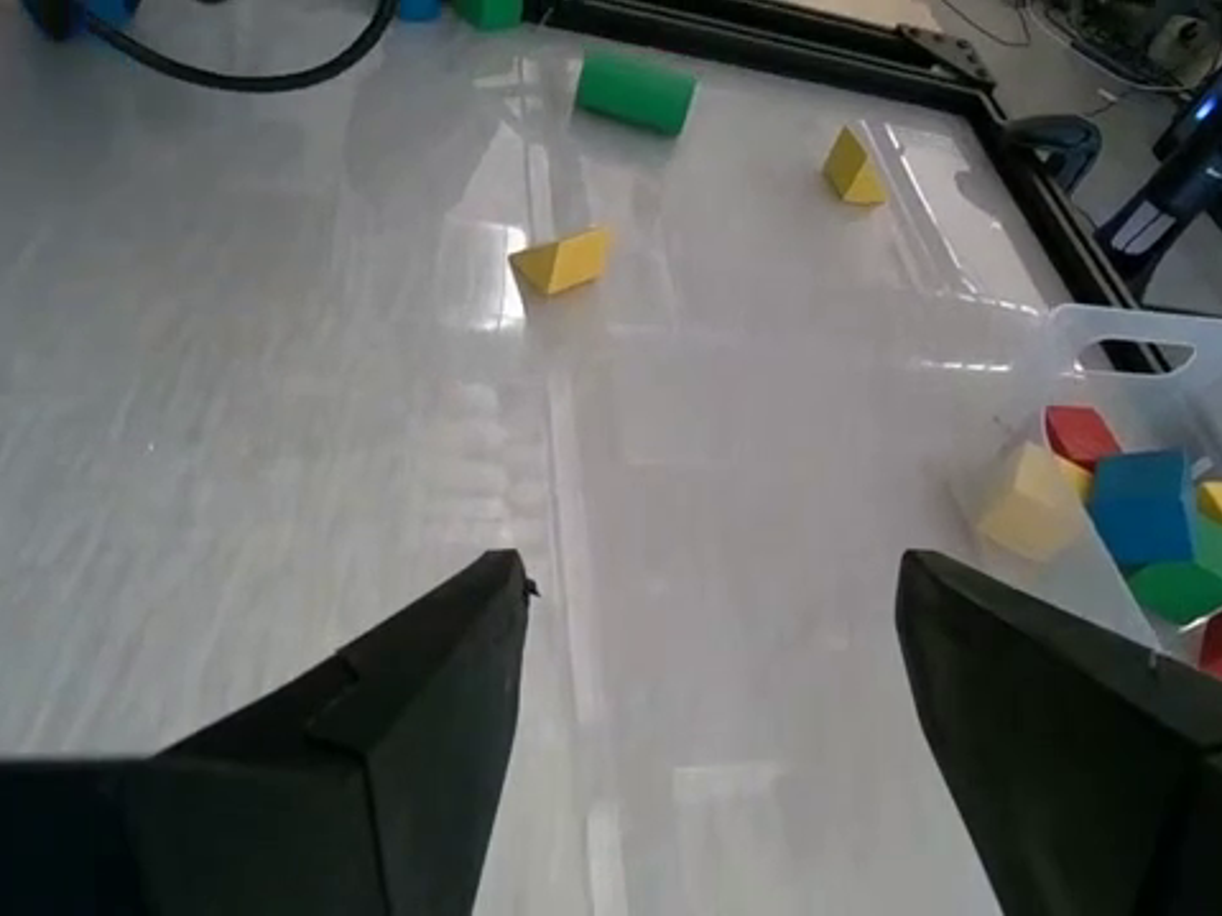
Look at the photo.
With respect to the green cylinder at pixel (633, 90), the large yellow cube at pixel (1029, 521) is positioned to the right in the frame.
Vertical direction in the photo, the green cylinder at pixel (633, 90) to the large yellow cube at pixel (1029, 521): down.
